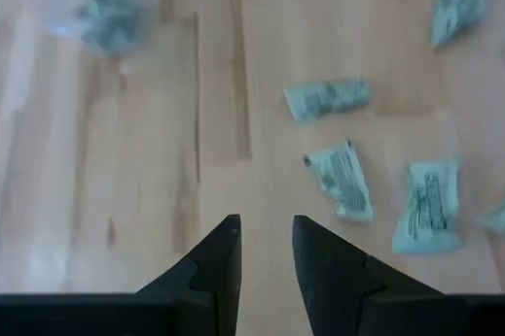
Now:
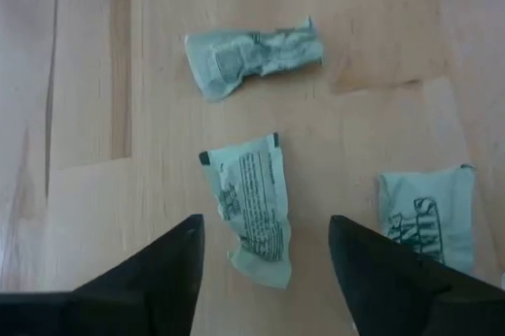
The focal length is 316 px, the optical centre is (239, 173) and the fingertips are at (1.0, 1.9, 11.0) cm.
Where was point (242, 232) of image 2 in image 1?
[340, 198]
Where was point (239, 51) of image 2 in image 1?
[318, 95]
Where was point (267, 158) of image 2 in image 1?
[346, 155]
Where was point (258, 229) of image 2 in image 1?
[349, 195]
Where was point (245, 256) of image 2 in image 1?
[344, 210]
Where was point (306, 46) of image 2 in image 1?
[358, 90]
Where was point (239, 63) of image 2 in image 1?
[318, 102]
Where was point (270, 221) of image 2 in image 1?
[356, 190]
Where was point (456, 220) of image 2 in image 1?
[448, 184]
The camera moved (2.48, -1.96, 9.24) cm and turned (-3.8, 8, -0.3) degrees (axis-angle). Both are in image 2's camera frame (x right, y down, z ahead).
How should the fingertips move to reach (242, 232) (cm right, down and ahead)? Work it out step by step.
In image 1: (340, 198)
Lens distortion: small
Corrected for the turn = (340, 198) rotated by (3.8, -8, 0.3) degrees = (293, 177)
Disparity in y = 177 − 232 = -55 px
Pixels from centre = 177 − 173 = 4 px
Depth = (focal length × move down − pixels from centre × move ahead) / disparity = (316 × (-1.96) − 4 × 9.24) / (-55) = (-619.36 − 36.96) / (-55) = -656.32 / (-55) = 11.9 cm
Right of the camera = (x − centre x) × depth / focal length = (242 − 239) × 11.9 / 316 = 0.1 cm
Down from the camera = (y − centre y) × depth / focal length = (232 − 173) × 11.9 / 316 = 2.2 cm
From the fingertips = (right, down, depth) − fingertips = (0.1, 2.2, 11.9) − (1.0, 1.9, 11.0) = (-0.9, 0.3, 0.9) cm
Is that point where the fingertips would close? maybe
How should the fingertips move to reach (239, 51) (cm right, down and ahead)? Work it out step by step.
In image 1: (318, 95)
Lens distortion: small
Corrected for the turn = (318, 95) rotated by (3.8, -8, 0.3) degrees = (274, 75)
Disparity in x = 274 − 239 = 35 px
Pixels from centre = 274 − 239 = 35 px
Depth = (focal length × move right − pixels from centre × move ahead) / disparity = (316 × 2.48 − 35 × 9.24) / 35 = (783.68 − 323.4) / 35 = 460.28 / 35 = 13.2 cm
Right of the camera = (x − centre x) × depth / focal length = (239 − 239) × 13.2 / 316 = 0.0 cm
Down from the camera = (y − centre y) × depth / focal length = (51 − 173) × 13.2 / 316 = -5.1 cm
From the fingertips = (right, down, depth) − fingertips = (0.0, -5.1, 13.2) − (1.0, 1.9, 11.0) = (-1.0, -7.0, 2.2) cm
Is that point where the fingertips would close? no
